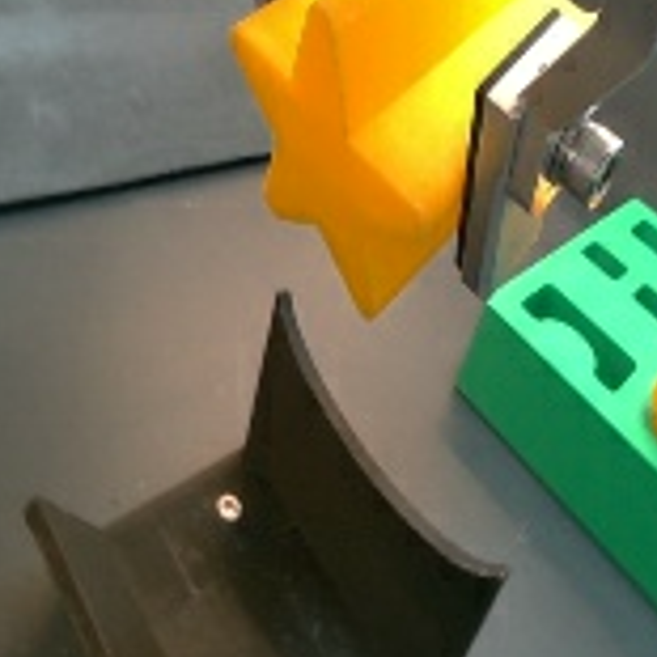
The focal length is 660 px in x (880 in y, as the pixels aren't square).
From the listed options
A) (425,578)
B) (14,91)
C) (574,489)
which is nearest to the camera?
(425,578)

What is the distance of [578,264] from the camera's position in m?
0.414

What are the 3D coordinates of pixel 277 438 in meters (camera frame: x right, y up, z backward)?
(-0.021, -0.035, -0.288)

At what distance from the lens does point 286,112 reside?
13.3 centimetres

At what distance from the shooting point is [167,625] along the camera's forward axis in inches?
9.83

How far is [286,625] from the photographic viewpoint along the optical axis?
0.859 feet

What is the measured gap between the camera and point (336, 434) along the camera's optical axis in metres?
0.258

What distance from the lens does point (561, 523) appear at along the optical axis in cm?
34.6

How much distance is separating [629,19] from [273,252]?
1.106 feet

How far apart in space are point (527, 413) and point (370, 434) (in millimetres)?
87

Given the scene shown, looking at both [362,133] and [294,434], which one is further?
[294,434]

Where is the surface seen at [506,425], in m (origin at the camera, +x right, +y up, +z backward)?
(0.099, -0.041, -0.367)

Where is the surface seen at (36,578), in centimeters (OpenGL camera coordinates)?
(-10.8, -6.9, -25.4)

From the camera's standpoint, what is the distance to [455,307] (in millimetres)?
437

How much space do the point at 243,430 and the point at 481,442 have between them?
0.132 metres

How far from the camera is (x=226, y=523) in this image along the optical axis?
28.2cm

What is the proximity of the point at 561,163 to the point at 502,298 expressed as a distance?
268mm

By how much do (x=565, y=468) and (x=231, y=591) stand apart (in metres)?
0.184

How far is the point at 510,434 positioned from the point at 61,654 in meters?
0.236

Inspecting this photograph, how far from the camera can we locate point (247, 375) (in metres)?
0.347

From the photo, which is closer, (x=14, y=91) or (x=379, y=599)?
(x=379, y=599)

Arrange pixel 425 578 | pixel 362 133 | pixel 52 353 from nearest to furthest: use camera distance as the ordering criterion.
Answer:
1. pixel 362 133
2. pixel 425 578
3. pixel 52 353

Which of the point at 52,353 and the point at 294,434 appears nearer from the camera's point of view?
the point at 294,434
